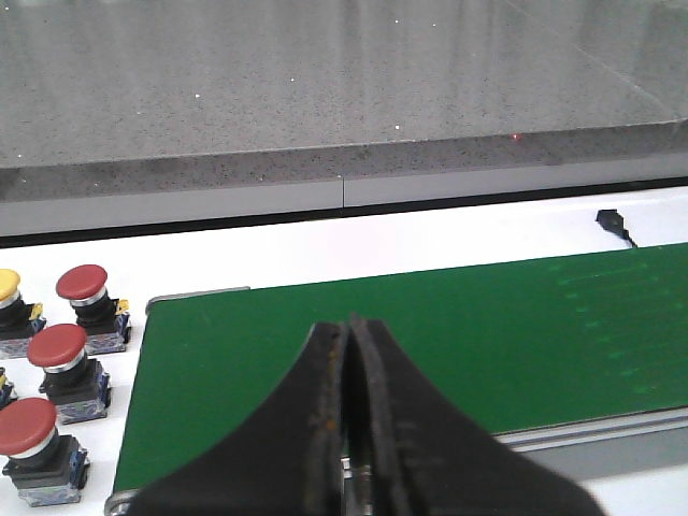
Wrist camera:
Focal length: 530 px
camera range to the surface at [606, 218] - 0.59m
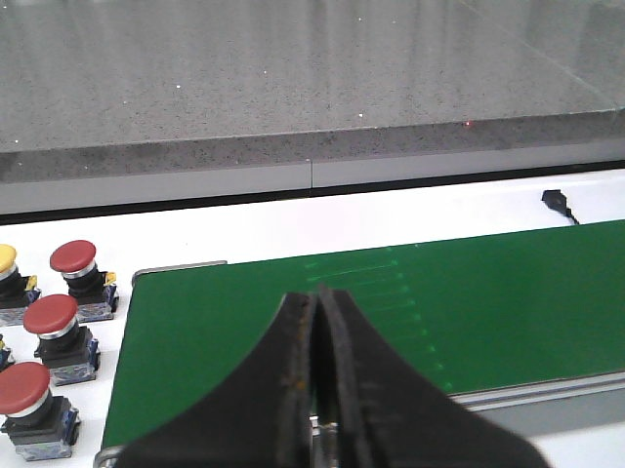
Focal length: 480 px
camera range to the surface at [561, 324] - 0.36m
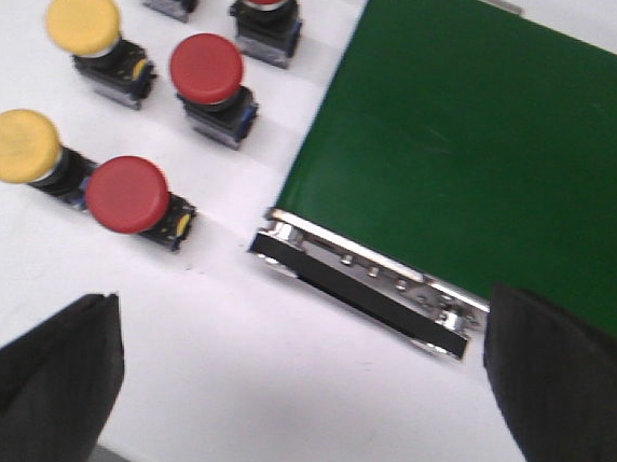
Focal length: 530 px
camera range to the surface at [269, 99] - 0.34m
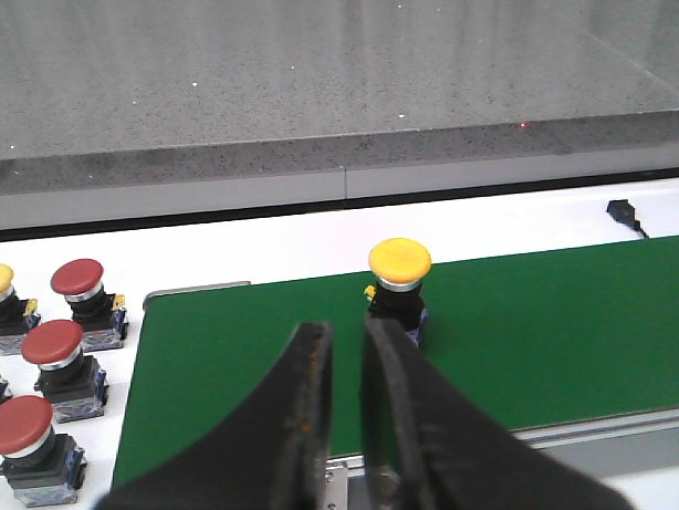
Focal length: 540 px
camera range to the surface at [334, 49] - 0.73m
